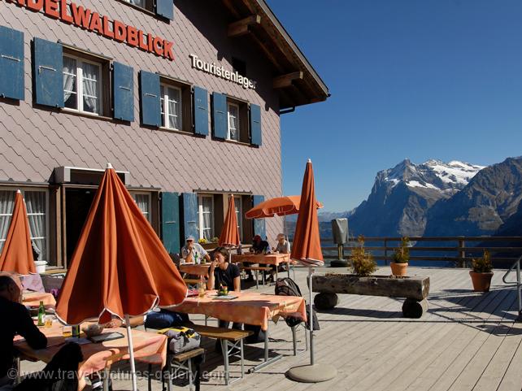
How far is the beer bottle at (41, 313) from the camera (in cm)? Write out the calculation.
Endpoints: (42, 301), (40, 326)
Actual span ≈ 26.1 cm
Apparent span = √((42 − 40)² + (326 − 301)²) = 25 px
Focal length ≈ 460 px
Distance = focal length × actual span / apparent span = 460 × 26.1 / 25 = 480.2 cm
